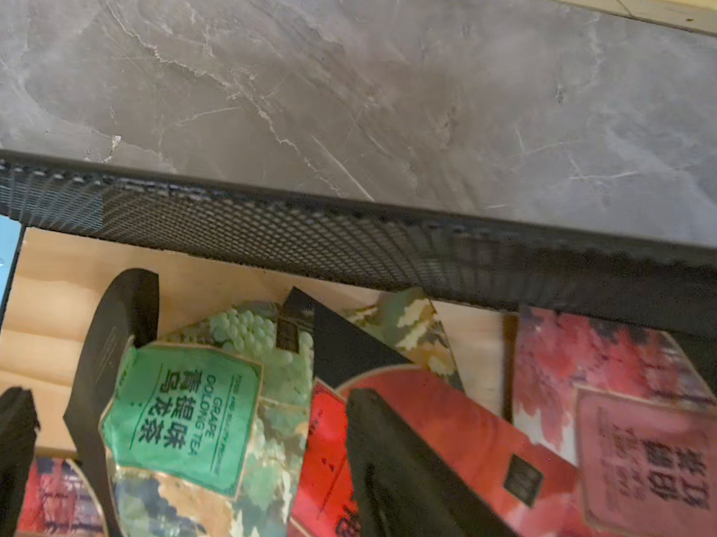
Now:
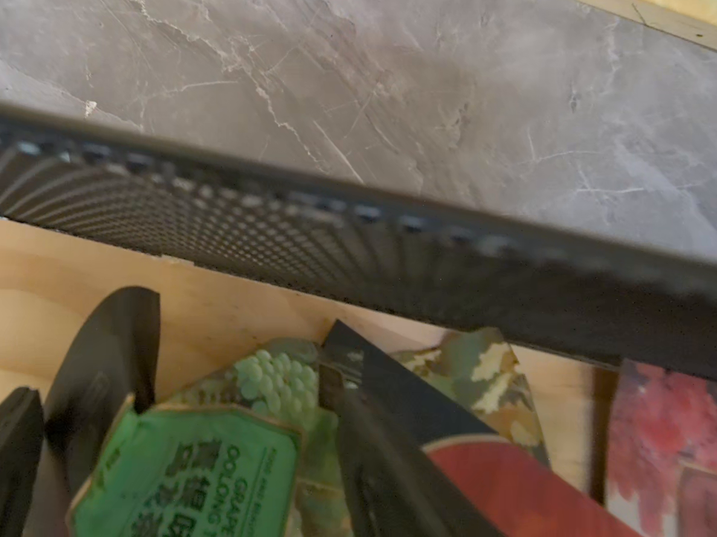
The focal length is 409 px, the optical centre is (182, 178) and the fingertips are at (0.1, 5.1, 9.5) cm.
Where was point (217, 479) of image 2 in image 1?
[200, 398]
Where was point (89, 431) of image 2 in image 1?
[109, 366]
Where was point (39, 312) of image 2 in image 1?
[77, 295]
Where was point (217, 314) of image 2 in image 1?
[205, 289]
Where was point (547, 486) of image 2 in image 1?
[450, 399]
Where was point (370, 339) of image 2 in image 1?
[321, 301]
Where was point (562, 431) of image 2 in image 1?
[481, 366]
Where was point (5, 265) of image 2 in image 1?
[53, 263]
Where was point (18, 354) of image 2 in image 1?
[62, 325]
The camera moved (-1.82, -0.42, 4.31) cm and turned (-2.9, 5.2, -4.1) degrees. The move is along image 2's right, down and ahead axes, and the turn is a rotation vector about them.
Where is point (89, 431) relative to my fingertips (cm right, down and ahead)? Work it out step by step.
Same point in image 1: (109, 366)
Lens distortion: small
With the camera's turn undone = (109, 366) rotated by (2.9, -5.2, 4.1) degrees = (59, 338)
Disparity in y = 338 - 431 = -93 px
Pixels from centre = 338 - 178 = 160 px
Depth = (focal length · move down - pixels from centre · move ahead) / disparity = (409 · (-0.42) - 160 · 4.31) / (-93) = (-171.78 - 689.6) / (-93) = -861.38 / (-93) = 9.3 cm
Right of the camera ≈ -2.1 cm
Down from the camera ≈ 5.4 cm
From the fingertips = (right, down, depth) - fingertips = (-2.1, 5.4, 9.3) - (0.1, 5.1, 9.5) = (-2.2, 0.3, -0.2) cm
Would closing now pinch that exact spot? maybe
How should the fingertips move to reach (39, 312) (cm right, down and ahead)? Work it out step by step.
Same point in image 1: (77, 295)
Lens distortion: small
With the camera's turn undone = (77, 295) rotated by (2.9, -5.2, 4.1) degrees = (30, 267)
Disparity in y = 267 - 312 = -45 px
Pixels from centre = 267 - 178 = 89 px
Depth = (focal length · move down - pixels from centre · move ahead) / disparity = (409 · (-0.42) - 89 · 4.31) / (-45) = (-171.78 - 383.59) / (-45) = -555.37 / (-45) = 12.3 cm
Right of the camera ≈ -4.4 cm
Down from the camera ≈ 3.8 cm
From the fingertips = (right, down, depth) - fingertips = (-4.4, 3.8, 12.3) - (0.1, 5.1, 9.5) = (-4.5, -1.3, 2.8) cm
Would closing now pinch that exact spot? no
